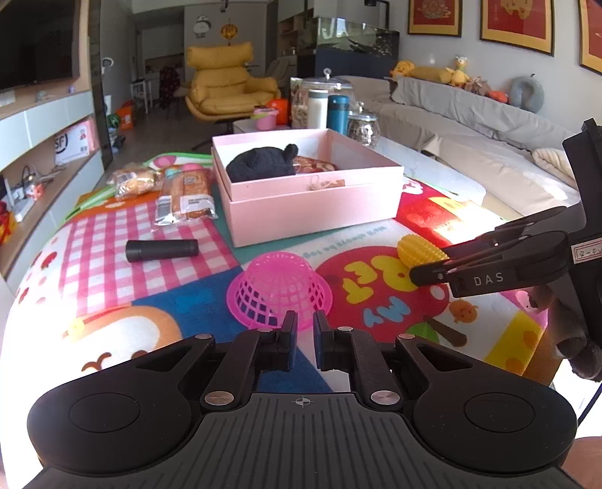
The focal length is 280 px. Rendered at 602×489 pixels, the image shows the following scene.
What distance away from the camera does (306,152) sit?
45.1 centimetres

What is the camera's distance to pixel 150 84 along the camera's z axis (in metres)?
4.36

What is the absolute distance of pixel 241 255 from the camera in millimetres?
269

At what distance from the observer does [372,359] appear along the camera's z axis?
7.9cm

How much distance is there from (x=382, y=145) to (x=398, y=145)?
83 mm

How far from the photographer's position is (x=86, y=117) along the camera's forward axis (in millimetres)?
1528

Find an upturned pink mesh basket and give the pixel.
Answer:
(280, 288)

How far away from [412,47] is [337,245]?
293.7cm

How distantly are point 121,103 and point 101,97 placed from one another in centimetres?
242.1

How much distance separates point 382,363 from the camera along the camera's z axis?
76 millimetres

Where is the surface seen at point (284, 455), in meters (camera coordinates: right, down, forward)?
(-0.003, 0.039, 0.042)

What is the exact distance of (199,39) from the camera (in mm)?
4336

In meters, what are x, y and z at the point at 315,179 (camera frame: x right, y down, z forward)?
(0.013, -0.065, 0.267)

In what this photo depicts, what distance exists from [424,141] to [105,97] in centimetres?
299.3

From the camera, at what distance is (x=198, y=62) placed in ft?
6.72

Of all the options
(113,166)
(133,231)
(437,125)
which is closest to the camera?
(133,231)

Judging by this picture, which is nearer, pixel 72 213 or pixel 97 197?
pixel 72 213

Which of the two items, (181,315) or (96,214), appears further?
(96,214)

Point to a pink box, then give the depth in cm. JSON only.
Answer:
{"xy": [312, 196], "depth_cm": 27.4}

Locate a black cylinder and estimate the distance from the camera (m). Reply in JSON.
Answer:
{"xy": [162, 250], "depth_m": 0.247}
